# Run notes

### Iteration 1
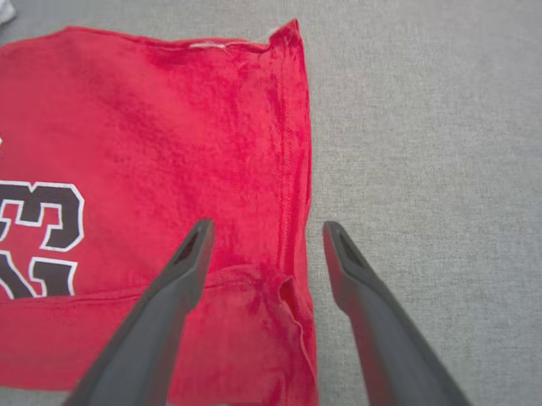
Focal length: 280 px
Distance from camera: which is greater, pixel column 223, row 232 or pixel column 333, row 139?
pixel column 333, row 139
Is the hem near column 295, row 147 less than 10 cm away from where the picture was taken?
No
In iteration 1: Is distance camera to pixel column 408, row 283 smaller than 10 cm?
No

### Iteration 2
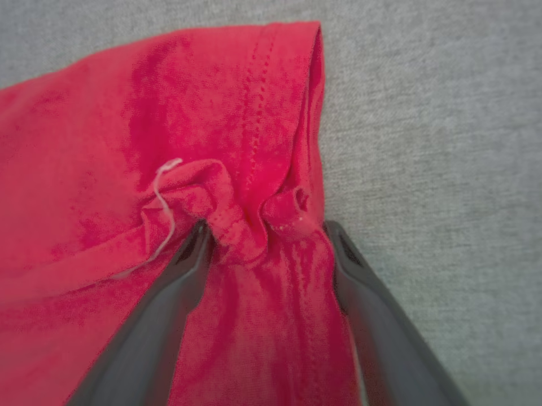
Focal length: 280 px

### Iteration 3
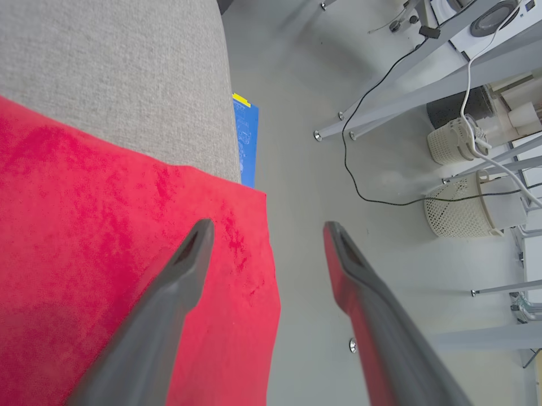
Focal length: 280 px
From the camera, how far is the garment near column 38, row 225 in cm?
11.8
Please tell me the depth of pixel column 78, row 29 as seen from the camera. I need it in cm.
16.2
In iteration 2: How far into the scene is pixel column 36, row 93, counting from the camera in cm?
10.7
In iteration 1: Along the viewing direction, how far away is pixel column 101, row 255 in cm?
16.6

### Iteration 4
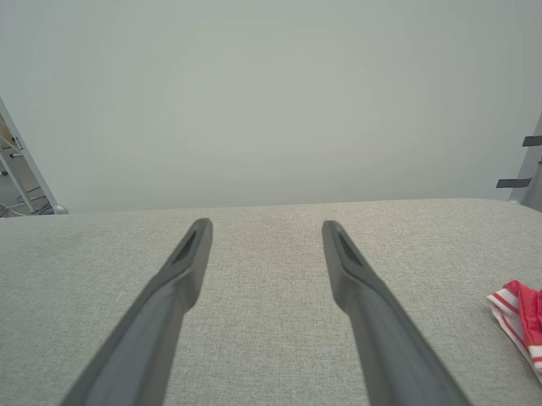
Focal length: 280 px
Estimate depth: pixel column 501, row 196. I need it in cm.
60.8
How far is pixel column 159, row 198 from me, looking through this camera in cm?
72.4
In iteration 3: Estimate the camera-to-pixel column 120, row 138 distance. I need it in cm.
16.4
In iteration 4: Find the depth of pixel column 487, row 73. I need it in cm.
49.0
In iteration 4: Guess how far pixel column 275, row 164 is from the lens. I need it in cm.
63.2
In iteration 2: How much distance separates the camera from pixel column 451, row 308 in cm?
9.0
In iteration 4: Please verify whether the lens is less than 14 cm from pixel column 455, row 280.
No
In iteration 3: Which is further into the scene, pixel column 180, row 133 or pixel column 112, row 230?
pixel column 180, row 133
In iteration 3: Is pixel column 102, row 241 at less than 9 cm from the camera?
No
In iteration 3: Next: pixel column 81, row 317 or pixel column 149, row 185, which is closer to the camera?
pixel column 81, row 317
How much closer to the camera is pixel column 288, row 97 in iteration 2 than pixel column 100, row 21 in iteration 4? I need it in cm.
42.5
